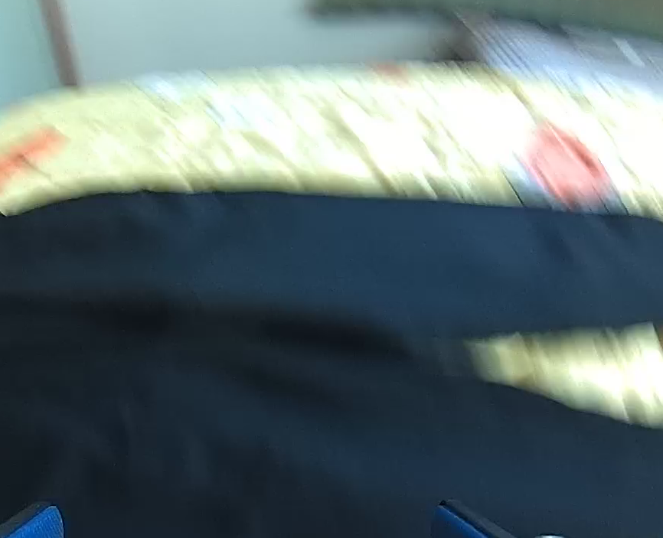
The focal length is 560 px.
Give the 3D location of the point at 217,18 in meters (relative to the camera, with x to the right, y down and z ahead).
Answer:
(-0.286, -0.704, 1.466)

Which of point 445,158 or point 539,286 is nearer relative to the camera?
point 539,286

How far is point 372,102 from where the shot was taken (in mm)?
603

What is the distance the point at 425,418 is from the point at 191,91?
1.943 feet

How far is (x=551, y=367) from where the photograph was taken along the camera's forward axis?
0.832 feet

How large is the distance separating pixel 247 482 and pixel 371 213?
0.586ft

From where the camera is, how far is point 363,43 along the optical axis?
1.454 m

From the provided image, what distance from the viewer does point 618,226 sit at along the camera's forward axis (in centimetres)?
36.1

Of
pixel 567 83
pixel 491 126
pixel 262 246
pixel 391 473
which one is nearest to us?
pixel 391 473

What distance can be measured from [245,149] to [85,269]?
23.6 cm

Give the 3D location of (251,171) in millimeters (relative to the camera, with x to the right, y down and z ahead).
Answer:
(-63, -80, 460)

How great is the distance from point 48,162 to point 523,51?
0.901 meters

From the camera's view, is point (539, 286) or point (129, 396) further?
point (539, 286)

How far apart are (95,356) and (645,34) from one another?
157.0cm

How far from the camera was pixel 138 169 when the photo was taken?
0.484 metres

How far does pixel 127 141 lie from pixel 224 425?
1.363 feet

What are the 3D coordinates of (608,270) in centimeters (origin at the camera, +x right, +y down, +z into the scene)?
(16.6, -0.5, 31.6)

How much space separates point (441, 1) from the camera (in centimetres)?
134.0

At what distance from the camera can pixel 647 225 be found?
365 mm

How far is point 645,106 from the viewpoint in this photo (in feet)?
2.078

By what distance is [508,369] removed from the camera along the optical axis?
249 mm

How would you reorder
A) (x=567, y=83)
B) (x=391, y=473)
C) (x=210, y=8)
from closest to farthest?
(x=391, y=473)
(x=567, y=83)
(x=210, y=8)

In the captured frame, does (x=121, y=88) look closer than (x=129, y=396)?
No
